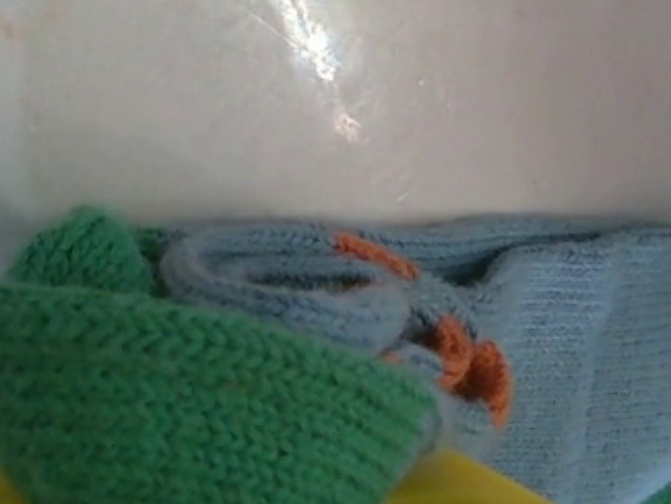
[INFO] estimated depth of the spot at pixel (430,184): 111 mm
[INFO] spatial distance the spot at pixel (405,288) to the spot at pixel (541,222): 32 mm
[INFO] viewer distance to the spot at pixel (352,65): 95 mm
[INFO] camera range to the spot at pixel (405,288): 107 mm
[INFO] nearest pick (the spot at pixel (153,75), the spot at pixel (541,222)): The spot at pixel (153,75)
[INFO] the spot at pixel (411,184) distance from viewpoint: 109 mm
